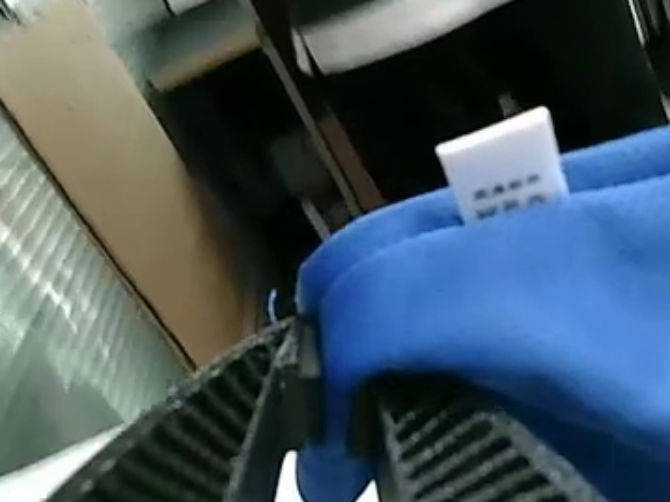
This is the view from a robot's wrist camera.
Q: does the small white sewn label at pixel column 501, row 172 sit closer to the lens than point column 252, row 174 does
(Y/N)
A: Y
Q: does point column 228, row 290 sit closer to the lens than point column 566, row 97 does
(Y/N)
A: N
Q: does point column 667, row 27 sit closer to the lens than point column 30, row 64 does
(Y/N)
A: N
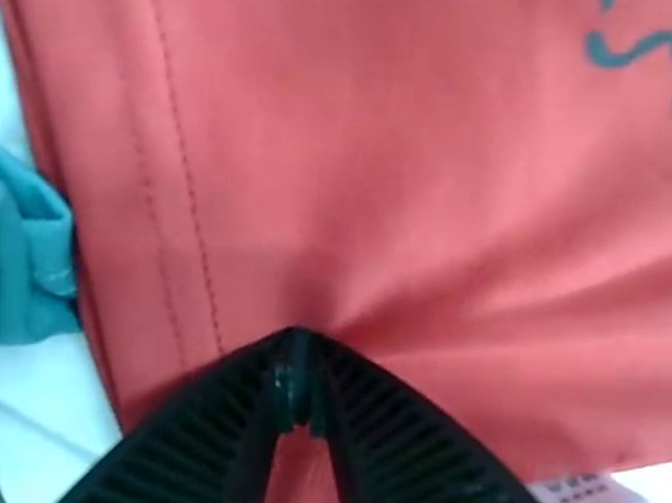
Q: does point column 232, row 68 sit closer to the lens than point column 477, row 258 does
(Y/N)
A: Y
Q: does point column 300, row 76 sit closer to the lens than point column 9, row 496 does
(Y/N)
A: Y
